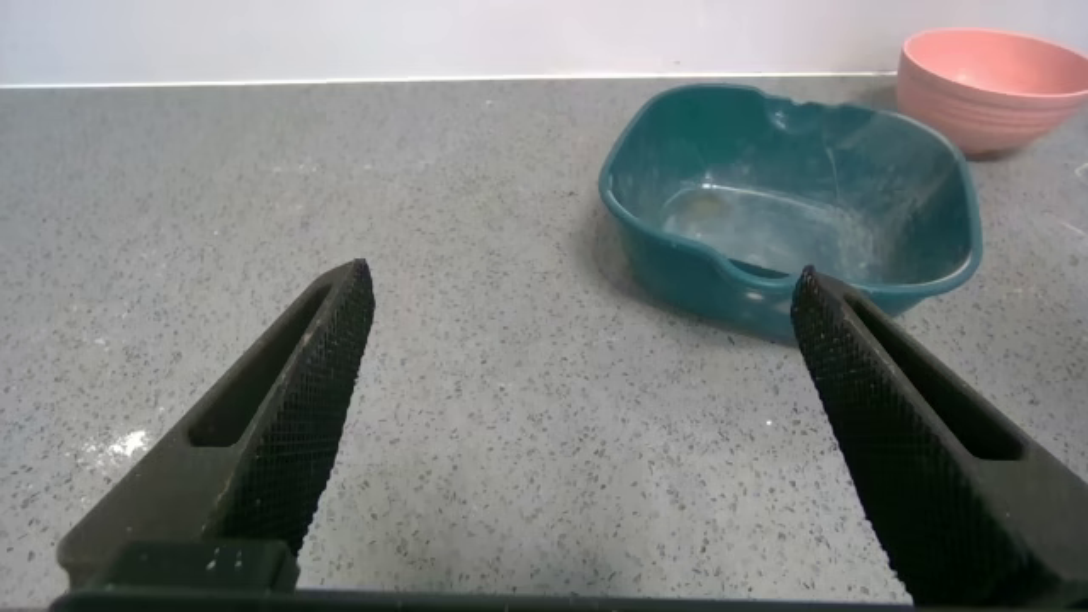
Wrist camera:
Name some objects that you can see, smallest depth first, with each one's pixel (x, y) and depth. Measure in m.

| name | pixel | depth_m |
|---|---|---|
| pink bowl | [988, 90] | 0.425 |
| teal plastic container | [719, 196] | 0.430 |

